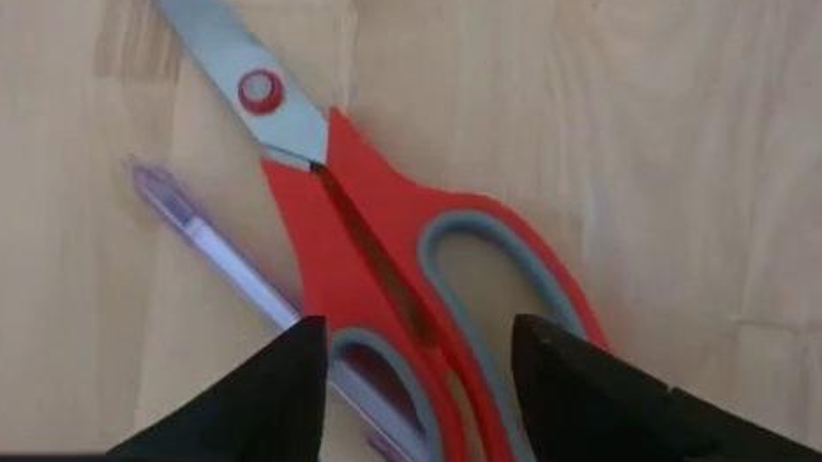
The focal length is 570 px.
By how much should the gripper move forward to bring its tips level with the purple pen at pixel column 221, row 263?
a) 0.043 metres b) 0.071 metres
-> a) 0.043 metres
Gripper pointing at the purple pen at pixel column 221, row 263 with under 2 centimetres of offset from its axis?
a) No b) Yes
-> a) No
